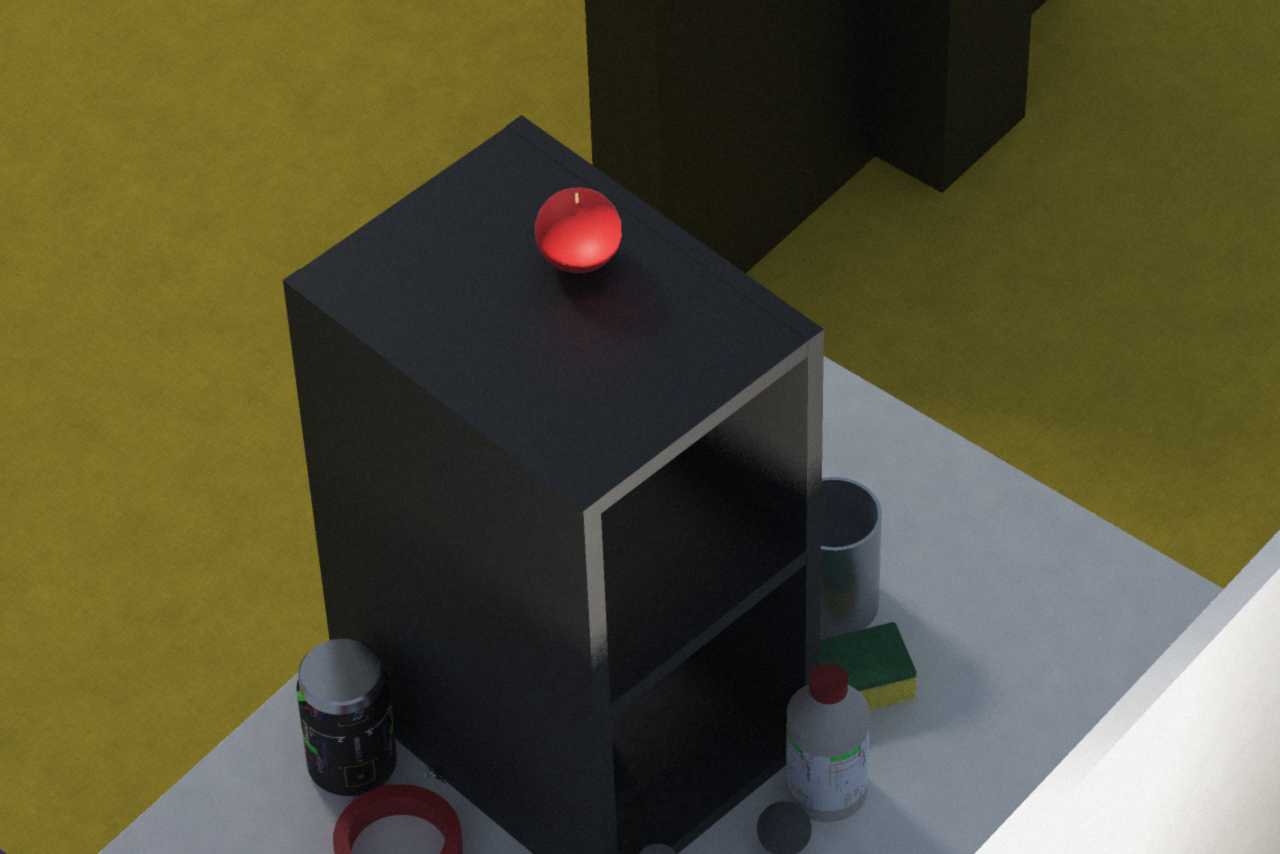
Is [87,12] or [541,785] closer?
[541,785]

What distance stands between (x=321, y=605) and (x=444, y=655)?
3.779ft

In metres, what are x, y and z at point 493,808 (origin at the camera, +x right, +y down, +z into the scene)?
(-0.115, 0.300, 3.252)

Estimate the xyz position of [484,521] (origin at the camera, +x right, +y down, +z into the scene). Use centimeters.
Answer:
(-11.2, 6.8, 297.0)

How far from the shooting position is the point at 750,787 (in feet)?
10.731

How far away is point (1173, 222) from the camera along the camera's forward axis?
15.189 feet

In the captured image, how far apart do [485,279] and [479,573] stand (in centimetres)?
21.7

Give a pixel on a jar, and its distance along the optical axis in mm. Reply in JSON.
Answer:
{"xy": [346, 717], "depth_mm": 3207}

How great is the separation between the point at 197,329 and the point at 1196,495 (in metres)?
1.107

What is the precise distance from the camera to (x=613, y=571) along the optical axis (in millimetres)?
3110

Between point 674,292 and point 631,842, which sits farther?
point 631,842

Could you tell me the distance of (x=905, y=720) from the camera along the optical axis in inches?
130.79

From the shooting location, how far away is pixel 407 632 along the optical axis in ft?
10.448

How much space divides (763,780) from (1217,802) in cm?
39.2

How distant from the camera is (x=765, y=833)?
321.2 cm

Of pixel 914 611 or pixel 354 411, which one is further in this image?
pixel 914 611

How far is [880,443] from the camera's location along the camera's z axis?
11.544ft

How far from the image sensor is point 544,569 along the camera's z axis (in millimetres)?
2941
